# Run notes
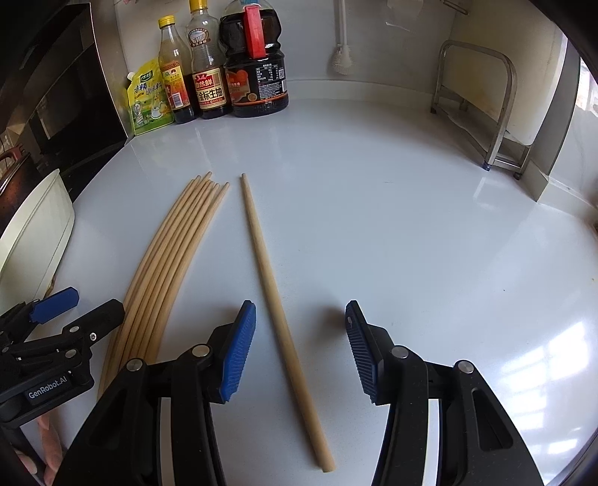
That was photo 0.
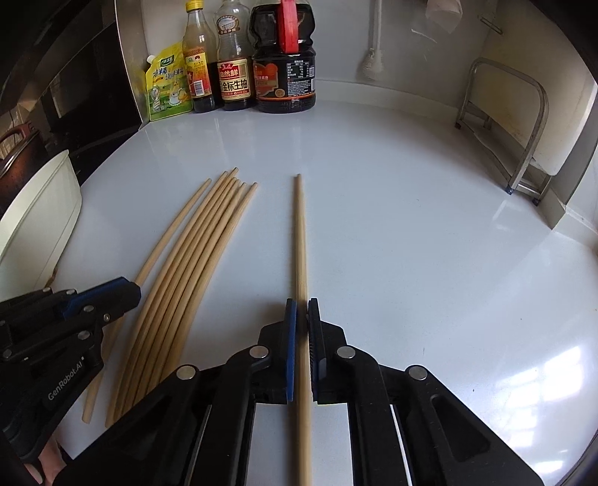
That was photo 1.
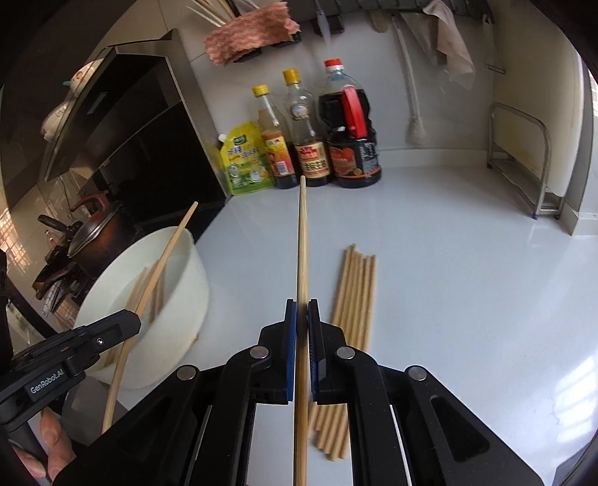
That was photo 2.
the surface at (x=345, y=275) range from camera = 279 mm
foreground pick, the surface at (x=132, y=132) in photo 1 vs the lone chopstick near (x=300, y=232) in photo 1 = the lone chopstick near (x=300, y=232) in photo 1
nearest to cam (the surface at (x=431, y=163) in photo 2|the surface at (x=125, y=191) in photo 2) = the surface at (x=431, y=163) in photo 2
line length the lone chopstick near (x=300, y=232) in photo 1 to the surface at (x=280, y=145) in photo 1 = 140 mm
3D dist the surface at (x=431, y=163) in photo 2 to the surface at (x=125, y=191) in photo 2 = 944 mm
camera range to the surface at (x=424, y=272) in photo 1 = 143 mm
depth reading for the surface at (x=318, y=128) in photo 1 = 273 mm
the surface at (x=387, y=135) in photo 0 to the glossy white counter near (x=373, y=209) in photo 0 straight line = 159 mm
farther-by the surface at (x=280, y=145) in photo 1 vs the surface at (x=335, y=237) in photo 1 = 84 mm
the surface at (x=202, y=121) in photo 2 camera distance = 455 mm
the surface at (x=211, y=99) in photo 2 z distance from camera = 451 mm
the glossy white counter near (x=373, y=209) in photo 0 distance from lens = 176 mm
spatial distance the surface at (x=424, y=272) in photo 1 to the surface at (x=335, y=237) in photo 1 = 68 mm
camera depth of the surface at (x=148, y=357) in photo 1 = 107 mm
